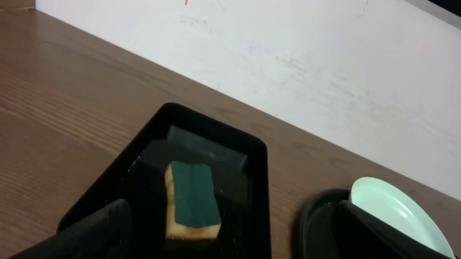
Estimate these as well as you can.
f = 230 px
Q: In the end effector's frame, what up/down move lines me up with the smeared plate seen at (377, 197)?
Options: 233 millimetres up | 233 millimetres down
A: 233 millimetres down
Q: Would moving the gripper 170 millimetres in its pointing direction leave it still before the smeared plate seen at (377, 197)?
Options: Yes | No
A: Yes
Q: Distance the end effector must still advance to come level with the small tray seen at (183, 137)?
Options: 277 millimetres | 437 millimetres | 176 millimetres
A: 277 millimetres
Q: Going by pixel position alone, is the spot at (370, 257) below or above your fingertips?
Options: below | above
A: below
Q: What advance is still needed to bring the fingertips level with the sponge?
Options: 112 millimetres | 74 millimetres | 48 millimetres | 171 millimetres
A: 112 millimetres
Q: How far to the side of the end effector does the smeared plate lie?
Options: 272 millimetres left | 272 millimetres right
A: 272 millimetres right
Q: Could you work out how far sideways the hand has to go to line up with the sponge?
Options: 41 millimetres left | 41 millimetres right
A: 41 millimetres left
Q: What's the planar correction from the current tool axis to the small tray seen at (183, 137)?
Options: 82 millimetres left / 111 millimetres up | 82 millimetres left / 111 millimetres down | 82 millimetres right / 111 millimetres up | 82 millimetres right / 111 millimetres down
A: 82 millimetres left / 111 millimetres down
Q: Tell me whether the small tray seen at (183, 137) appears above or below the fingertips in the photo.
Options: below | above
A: above
